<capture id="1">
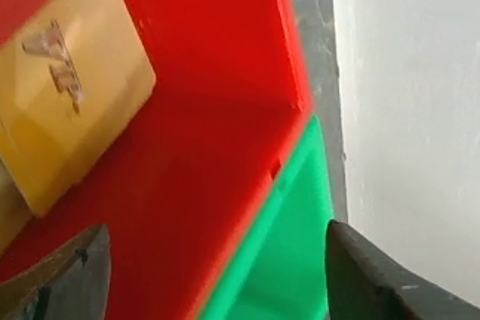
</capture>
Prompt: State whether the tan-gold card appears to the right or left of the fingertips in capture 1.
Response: left

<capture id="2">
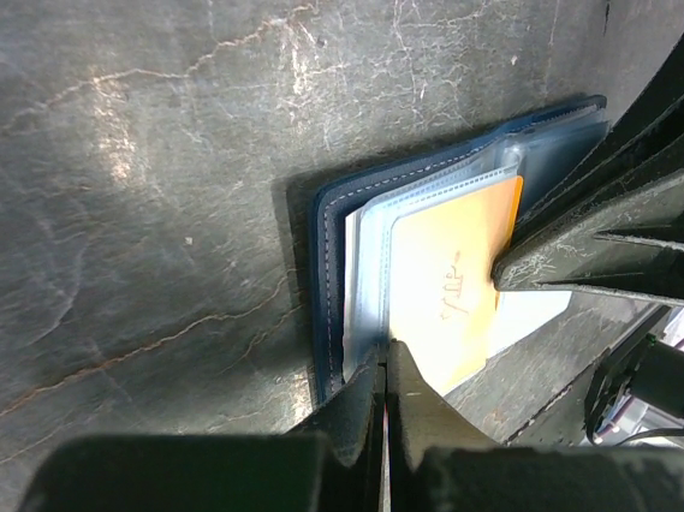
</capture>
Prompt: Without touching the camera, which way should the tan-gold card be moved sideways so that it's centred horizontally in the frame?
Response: left

